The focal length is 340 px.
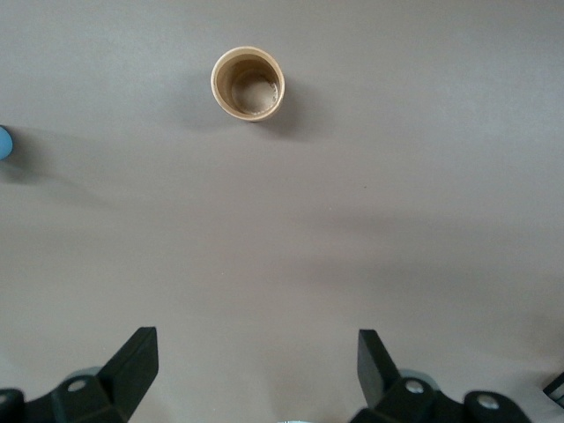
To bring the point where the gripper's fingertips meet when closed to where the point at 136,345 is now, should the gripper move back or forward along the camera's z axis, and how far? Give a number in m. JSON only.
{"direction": "back", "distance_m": 0.033}

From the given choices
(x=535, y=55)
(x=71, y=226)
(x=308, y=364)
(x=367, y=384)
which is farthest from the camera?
(x=308, y=364)

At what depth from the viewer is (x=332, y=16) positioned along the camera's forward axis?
472 millimetres

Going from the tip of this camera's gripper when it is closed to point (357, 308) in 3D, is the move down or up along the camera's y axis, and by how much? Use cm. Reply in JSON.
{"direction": "down", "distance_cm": 10.6}

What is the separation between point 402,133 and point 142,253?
1.501 feet

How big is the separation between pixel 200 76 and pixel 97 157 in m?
0.205

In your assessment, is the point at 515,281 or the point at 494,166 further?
the point at 515,281

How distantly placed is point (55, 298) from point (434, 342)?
67.1 centimetres

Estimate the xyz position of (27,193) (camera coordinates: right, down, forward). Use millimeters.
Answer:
(-411, -31, 541)

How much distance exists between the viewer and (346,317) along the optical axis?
1.951 ft

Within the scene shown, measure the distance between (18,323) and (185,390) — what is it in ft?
1.051

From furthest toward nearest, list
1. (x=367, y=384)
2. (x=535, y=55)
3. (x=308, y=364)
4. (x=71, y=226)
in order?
(x=308, y=364) > (x=71, y=226) > (x=535, y=55) > (x=367, y=384)

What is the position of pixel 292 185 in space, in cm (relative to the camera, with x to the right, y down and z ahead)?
(1.2, -4.3, 53.5)

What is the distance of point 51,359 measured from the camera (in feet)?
2.041

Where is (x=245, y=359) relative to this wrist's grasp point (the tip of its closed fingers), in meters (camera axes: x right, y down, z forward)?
(-0.060, 0.206, 0.454)

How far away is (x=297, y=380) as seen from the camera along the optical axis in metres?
0.629

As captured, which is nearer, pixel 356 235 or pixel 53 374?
pixel 356 235

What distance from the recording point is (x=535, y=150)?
51.6 centimetres

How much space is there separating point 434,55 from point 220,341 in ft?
1.885

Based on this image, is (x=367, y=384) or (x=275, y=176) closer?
(x=367, y=384)

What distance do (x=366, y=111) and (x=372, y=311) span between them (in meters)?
0.335

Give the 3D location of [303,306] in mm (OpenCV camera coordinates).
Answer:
(33, 161, 590)

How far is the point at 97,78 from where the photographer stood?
1.626ft

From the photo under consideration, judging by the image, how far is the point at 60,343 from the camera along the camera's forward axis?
612 mm

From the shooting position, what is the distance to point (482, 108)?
0.501m

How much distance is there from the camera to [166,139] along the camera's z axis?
0.518m

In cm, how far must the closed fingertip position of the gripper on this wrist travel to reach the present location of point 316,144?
39.5
